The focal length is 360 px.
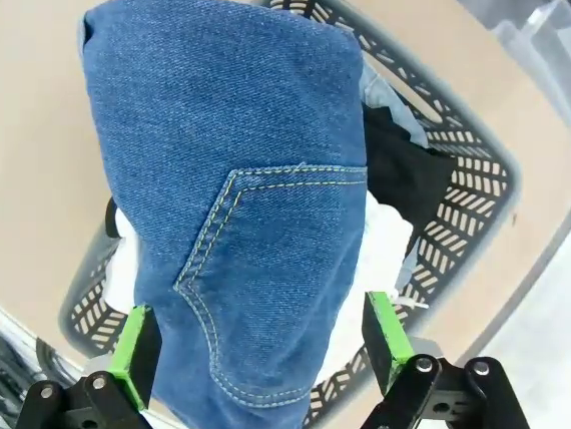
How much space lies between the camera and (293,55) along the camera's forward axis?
130 mm

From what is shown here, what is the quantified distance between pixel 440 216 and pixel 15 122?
1.417ft

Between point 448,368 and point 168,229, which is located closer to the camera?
point 448,368

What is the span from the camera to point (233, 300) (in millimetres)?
153

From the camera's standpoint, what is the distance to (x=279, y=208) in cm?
14.0

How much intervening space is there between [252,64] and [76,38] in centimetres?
28.7

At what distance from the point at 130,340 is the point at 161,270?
0.045 metres

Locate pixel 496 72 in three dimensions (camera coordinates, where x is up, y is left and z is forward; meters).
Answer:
(0.152, -0.227, 0.326)

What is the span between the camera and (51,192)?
32.6 centimetres

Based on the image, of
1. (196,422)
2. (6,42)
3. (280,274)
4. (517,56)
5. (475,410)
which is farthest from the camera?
(517,56)

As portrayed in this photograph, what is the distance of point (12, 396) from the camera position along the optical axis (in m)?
0.495

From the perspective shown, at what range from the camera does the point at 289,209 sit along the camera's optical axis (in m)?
0.141

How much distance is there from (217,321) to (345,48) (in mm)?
131

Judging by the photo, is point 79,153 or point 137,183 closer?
point 137,183

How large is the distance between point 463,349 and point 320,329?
34.1 cm

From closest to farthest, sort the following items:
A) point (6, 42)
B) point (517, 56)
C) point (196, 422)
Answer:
point (196, 422)
point (6, 42)
point (517, 56)

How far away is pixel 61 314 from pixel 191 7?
0.228 metres

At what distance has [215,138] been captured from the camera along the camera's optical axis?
127mm

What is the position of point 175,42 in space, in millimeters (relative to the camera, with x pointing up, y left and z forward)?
(58, 36, 109)

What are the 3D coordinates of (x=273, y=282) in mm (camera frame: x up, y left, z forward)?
(-28, 5, 148)

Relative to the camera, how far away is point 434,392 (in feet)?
0.279

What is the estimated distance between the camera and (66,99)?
0.305 metres

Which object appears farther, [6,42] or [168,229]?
[6,42]
